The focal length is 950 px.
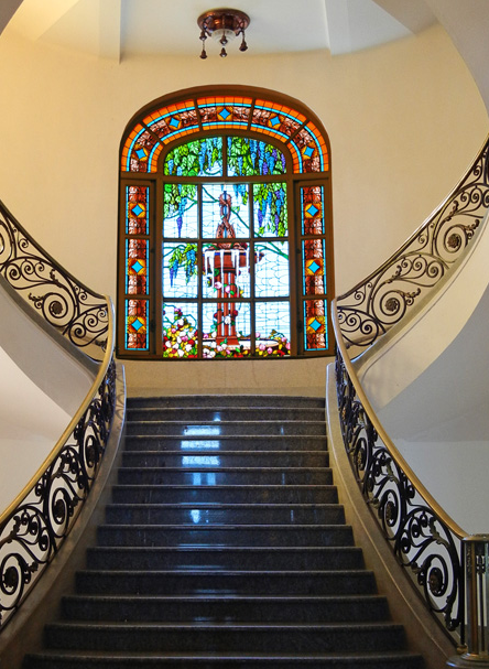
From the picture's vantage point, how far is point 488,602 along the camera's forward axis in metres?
4.74

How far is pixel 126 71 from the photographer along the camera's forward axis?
10785 millimetres

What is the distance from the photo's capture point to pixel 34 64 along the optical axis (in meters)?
10.4

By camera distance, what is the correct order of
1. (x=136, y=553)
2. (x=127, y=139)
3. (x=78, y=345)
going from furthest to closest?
1. (x=127, y=139)
2. (x=78, y=345)
3. (x=136, y=553)

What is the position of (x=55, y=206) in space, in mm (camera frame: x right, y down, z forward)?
(-2046, -1381, 10346)

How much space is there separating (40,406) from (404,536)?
12.0 feet

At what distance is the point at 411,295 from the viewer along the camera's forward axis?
28.3 ft

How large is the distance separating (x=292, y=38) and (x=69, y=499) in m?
6.28

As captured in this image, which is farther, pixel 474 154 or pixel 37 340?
pixel 474 154

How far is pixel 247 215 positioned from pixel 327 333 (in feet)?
5.53

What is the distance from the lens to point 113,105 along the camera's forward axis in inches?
420

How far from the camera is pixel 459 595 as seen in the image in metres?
4.85

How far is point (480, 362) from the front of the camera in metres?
7.87

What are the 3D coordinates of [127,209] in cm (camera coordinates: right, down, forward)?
(-132, -139, 1074)

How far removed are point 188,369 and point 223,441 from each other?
8.37 ft

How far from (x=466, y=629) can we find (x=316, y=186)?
6.55 metres

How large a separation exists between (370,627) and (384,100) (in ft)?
21.8

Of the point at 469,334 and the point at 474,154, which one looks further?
the point at 474,154

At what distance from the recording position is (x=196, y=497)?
6.91 metres

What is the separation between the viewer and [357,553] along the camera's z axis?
6111 mm

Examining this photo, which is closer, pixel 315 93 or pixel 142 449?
pixel 142 449

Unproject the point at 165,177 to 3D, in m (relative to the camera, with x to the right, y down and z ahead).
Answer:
(-0.89, -1.77, 10.86)

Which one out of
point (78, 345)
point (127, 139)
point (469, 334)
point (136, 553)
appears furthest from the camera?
point (127, 139)
